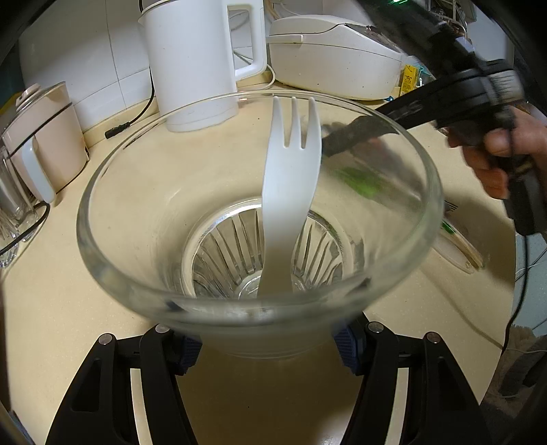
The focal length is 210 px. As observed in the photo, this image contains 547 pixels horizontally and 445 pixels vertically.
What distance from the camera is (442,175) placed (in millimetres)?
209

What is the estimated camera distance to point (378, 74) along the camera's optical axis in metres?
0.293

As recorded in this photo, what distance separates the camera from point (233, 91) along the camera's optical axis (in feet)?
0.956

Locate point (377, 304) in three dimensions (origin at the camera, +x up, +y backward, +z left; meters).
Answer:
(-0.048, -0.119, -0.073)

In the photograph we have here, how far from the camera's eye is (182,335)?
0.075 meters

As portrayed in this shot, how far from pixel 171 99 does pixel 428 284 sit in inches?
15.18

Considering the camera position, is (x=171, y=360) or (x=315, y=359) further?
(x=315, y=359)

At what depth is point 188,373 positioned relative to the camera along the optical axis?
0.097 meters

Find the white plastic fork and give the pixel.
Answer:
(291, 191)

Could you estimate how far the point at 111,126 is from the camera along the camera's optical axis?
34.2cm

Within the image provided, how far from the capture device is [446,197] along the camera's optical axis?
0.593 ft

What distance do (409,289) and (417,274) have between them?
0.055ft

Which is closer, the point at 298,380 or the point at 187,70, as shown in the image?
the point at 298,380

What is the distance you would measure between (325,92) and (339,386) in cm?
49.0

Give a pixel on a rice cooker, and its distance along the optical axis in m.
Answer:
[335,58], 0.289 m

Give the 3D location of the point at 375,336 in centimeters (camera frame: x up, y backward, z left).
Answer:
(-4.1, -6.7, -4.2)

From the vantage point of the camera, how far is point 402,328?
0.345ft

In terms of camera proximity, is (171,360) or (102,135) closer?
(171,360)

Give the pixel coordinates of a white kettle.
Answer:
[194,61]

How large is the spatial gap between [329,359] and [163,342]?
3.50 inches

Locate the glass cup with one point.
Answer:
[259, 219]
